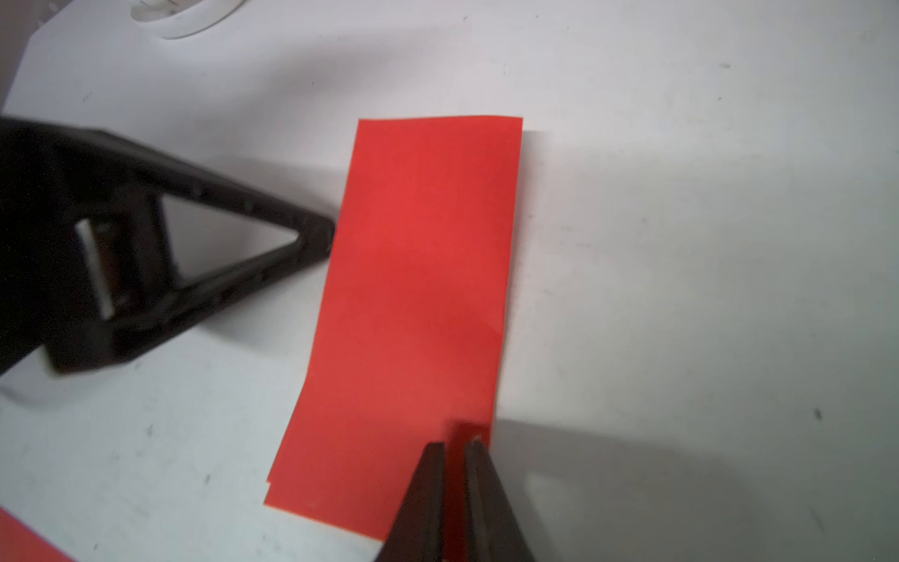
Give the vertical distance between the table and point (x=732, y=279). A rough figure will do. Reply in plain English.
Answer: It's 0cm up.
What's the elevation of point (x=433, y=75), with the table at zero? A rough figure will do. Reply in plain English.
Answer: Its height is 0cm.
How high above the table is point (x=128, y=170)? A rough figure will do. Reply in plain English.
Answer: Its height is 6cm.
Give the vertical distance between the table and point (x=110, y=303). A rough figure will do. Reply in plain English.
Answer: It's 4cm up.
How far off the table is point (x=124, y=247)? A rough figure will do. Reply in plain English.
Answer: Its height is 5cm.
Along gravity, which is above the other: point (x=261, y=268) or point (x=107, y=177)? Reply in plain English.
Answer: Point (x=107, y=177) is higher.
